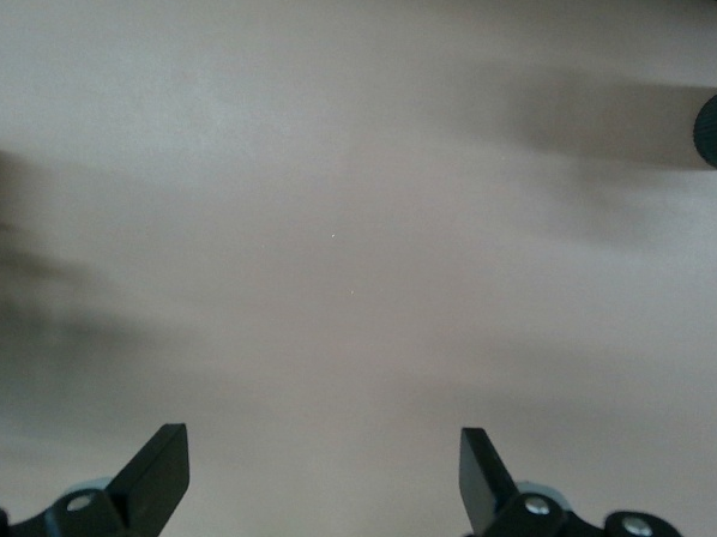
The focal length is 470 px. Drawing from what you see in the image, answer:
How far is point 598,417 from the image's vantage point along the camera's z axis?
60.8cm

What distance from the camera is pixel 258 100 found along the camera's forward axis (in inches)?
22.30

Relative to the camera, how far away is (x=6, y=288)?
61.4 centimetres

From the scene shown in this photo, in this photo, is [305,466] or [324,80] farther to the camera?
[305,466]

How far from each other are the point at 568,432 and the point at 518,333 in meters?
0.154

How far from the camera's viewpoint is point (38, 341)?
0.624 m

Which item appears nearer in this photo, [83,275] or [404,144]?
[404,144]

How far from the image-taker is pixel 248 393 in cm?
62.3

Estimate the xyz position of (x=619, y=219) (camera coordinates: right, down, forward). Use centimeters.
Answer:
(32.3, -6.0, 57.0)

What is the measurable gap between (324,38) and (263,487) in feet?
1.947

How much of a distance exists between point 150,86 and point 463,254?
44.0cm

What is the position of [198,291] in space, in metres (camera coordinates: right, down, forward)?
(-0.209, 0.031, 0.605)

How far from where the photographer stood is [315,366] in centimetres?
61.3

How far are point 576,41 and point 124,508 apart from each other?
62.5 centimetres

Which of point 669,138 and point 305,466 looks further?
point 305,466

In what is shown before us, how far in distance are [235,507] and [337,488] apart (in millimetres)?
148

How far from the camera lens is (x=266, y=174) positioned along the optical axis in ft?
1.900

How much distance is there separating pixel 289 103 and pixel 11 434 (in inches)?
23.56

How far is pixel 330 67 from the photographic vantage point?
558 mm

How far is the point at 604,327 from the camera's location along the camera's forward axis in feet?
1.937

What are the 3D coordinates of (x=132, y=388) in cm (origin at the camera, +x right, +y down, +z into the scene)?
(-30.8, 16.4, 62.8)
